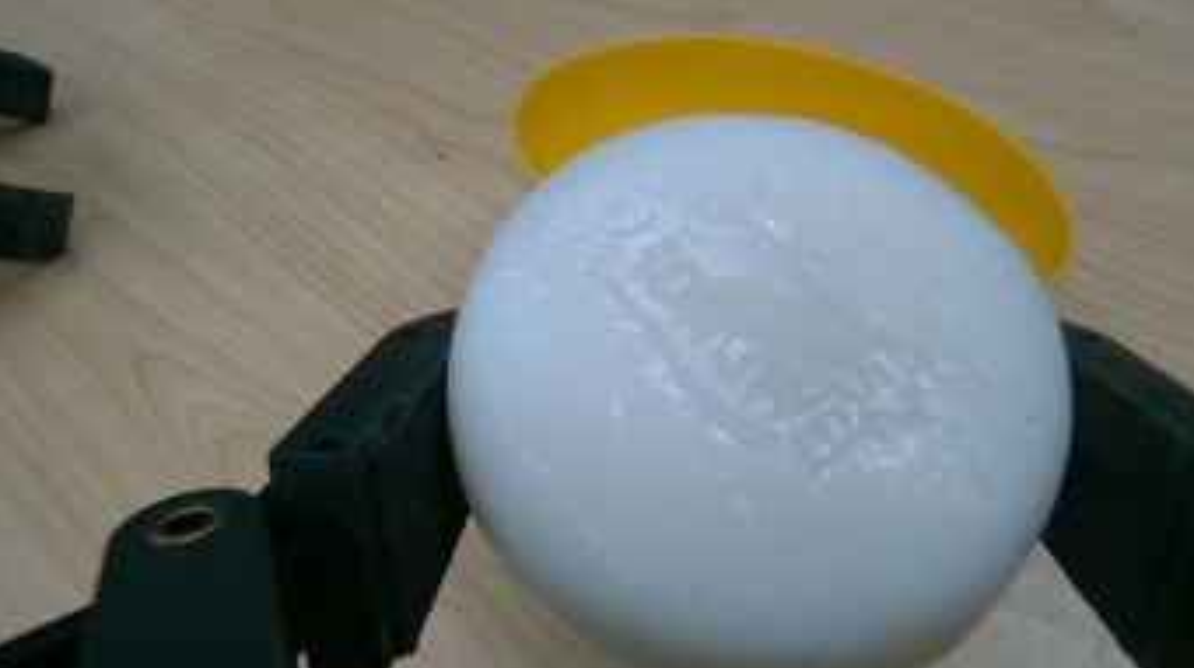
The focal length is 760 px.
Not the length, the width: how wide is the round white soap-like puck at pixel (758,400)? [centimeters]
Something like 6.2 centimeters.
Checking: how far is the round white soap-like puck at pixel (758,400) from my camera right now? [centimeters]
About 7.1 centimeters.
